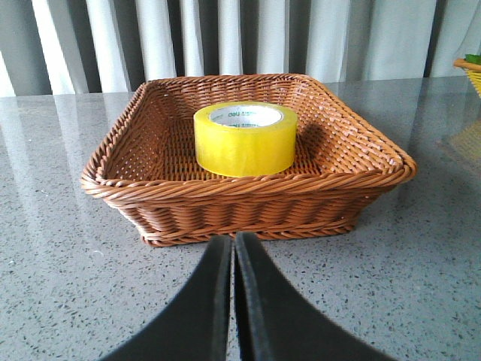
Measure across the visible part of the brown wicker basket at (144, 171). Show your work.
True size ≈ 24.2 cm
Edge pixels: (85, 166), (399, 148)
Apparent size = √((399 − 85)² + (166 − 148)²) = 315 px
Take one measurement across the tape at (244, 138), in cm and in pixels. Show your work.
True size ≈ 10.2 cm
Edge pixels: (195, 139), (294, 139)
Apparent size = 294 − 195 = 99 px
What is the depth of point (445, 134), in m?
0.50
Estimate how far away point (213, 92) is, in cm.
53.7
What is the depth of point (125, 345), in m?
0.06
